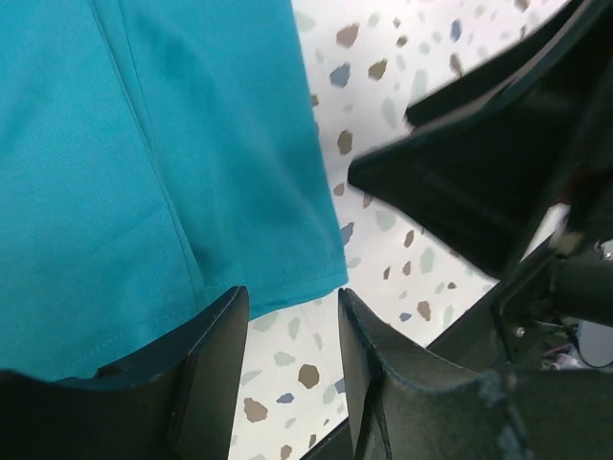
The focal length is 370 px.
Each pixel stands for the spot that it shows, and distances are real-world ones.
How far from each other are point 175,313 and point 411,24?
24.8 cm

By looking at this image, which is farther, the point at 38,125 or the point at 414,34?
the point at 414,34

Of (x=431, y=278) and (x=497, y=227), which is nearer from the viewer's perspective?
(x=497, y=227)

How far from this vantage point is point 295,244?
0.222 m

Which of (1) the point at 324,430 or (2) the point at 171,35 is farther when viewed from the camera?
(1) the point at 324,430

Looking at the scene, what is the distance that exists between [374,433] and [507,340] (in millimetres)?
331

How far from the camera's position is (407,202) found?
0.515 ft

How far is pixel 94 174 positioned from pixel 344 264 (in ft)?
0.478

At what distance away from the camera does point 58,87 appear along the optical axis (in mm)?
157

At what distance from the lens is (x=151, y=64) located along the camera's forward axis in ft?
0.575

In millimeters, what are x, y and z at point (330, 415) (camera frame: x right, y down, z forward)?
(13, 128, 261)

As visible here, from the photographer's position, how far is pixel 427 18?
27.2 centimetres

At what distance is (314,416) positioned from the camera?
25.3cm

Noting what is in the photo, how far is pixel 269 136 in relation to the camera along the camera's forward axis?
20.9 cm

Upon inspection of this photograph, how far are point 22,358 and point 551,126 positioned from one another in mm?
219

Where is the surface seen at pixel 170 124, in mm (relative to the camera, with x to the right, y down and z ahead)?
(-70, -54, 183)

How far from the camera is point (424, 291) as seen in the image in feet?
0.978

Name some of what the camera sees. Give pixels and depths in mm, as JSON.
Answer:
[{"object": "teal cloth", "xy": [144, 144], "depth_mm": 176}]
